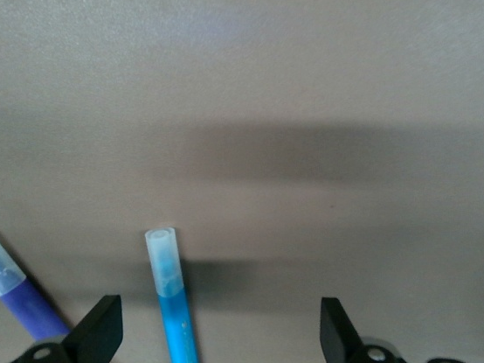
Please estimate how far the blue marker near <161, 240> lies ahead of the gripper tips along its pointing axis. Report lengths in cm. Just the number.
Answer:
2.0
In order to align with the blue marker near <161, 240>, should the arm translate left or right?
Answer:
left
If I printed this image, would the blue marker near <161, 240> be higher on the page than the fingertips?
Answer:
yes
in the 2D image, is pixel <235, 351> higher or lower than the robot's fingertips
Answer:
lower
